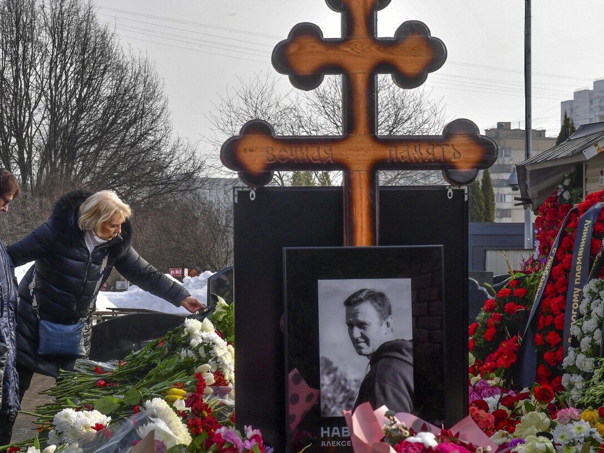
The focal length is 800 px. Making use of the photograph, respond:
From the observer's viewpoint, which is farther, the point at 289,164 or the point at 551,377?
the point at 551,377

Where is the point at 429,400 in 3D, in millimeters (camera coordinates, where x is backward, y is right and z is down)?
(-2495, 394, 536)

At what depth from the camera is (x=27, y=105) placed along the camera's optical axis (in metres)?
22.5

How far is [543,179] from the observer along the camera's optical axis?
11.8 meters

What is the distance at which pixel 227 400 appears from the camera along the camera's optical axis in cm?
293

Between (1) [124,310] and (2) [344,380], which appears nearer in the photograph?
(2) [344,380]

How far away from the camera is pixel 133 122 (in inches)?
917

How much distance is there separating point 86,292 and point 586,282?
271 cm

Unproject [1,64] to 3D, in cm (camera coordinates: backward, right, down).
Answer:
(-2200, -840, -454)

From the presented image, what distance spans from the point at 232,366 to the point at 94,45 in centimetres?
2110

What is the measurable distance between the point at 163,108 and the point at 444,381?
21.9 meters

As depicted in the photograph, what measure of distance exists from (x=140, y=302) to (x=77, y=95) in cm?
1130

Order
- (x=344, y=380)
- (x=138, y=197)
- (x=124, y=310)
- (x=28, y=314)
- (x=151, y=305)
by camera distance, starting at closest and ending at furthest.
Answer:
(x=344, y=380)
(x=28, y=314)
(x=124, y=310)
(x=151, y=305)
(x=138, y=197)

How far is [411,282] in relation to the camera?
248 cm

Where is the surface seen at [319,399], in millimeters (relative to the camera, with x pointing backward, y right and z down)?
(-2423, 51, 521)

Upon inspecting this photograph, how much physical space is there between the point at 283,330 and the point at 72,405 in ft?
3.27

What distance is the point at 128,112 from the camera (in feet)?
76.1

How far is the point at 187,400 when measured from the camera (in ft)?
8.70

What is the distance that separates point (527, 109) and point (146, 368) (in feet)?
51.3

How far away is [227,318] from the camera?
4.15m

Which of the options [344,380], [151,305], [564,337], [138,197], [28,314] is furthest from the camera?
[138,197]

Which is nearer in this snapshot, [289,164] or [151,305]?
[289,164]

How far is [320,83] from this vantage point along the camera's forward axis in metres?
2.68
